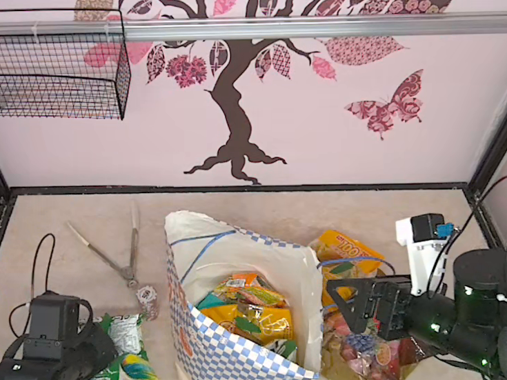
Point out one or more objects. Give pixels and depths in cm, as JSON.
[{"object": "black wire basket", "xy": [4, 78], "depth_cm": 124.1}, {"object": "metal tongs", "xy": [131, 279], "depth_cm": 105.7}]
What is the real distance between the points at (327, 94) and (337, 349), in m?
0.55
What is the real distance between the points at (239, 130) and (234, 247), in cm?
37.6
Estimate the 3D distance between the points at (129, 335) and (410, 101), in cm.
79.1
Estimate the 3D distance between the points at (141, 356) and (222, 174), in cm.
55.2
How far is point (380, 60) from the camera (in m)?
1.02
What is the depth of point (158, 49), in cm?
100.3
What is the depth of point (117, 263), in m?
1.09
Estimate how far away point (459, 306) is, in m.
0.49
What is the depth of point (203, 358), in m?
0.77
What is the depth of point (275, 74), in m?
1.06
